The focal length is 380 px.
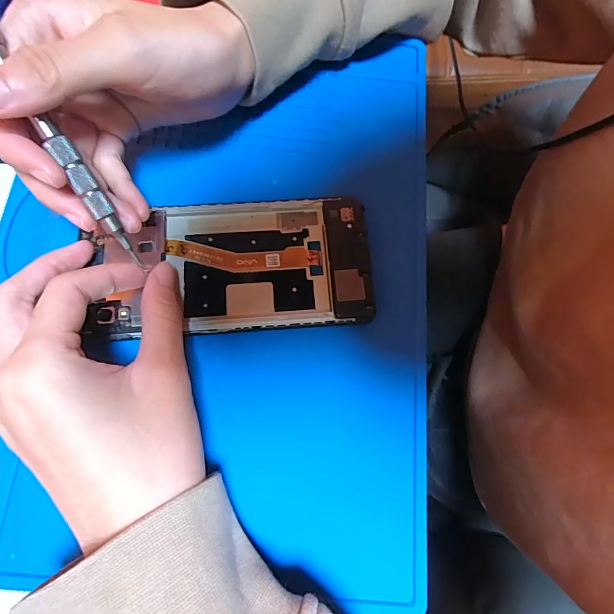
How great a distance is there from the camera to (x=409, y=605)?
0.165m

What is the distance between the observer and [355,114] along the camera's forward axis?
23.2 cm

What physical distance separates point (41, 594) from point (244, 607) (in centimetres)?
6.3

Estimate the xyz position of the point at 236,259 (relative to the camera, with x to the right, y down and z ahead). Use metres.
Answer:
(-0.037, -0.025, 0.202)

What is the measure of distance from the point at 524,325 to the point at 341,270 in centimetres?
21.9

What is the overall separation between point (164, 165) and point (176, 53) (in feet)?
0.241

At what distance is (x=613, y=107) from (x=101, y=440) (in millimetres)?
346

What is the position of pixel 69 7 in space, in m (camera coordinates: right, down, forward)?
(-0.089, -0.113, 0.144)

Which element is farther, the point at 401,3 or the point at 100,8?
the point at 401,3

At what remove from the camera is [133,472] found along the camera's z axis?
132 mm

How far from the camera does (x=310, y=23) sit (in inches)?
7.88

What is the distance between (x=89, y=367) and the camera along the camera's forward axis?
0.447 feet

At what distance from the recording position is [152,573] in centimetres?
12.1

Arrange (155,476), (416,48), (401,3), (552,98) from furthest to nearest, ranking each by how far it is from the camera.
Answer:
(552,98), (416,48), (401,3), (155,476)

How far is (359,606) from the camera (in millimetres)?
164

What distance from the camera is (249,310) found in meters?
0.195

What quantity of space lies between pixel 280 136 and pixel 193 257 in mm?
91

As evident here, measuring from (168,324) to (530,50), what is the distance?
35.2 centimetres

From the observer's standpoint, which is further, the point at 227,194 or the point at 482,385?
the point at 482,385

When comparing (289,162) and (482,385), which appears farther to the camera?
(482,385)

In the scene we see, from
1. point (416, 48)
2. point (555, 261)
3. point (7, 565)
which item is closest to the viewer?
point (7, 565)

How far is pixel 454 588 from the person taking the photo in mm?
373

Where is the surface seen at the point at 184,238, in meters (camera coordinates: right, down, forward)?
(-0.066, -0.037, 0.205)
